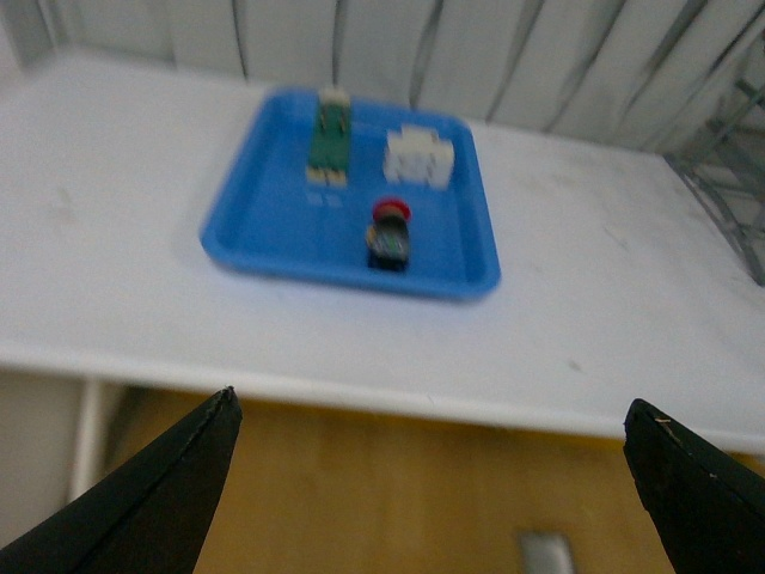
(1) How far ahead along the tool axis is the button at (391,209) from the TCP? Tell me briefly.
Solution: That'd be 363 mm.
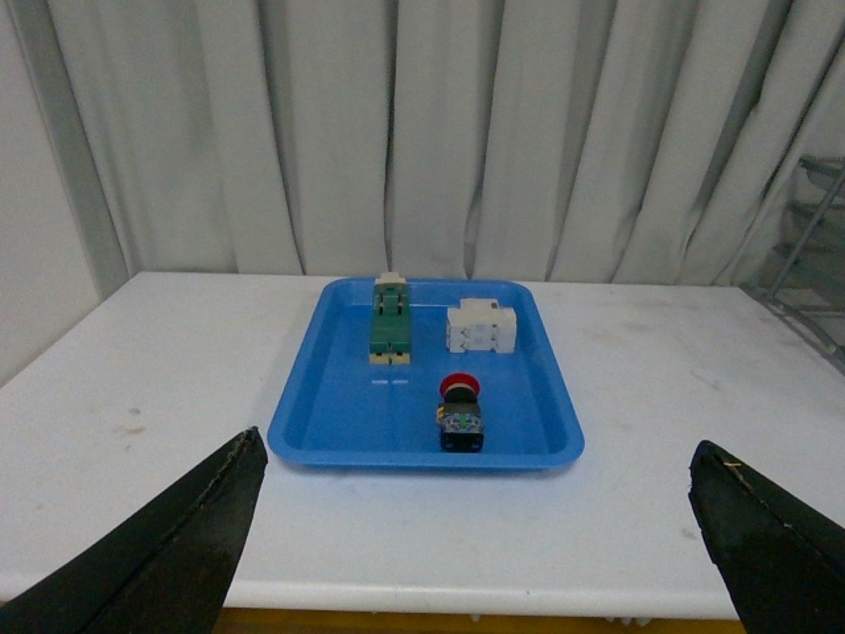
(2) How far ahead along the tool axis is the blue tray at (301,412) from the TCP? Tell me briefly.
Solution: That'd be 299 mm.
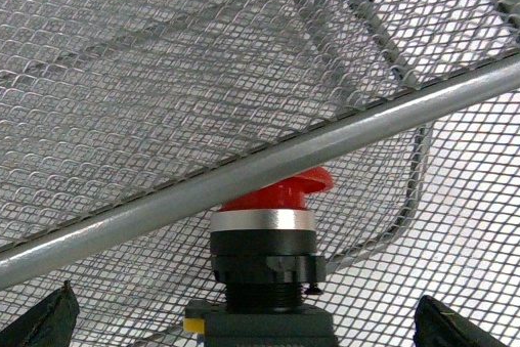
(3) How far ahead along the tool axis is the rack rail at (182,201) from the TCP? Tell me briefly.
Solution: That'd be 12 mm.
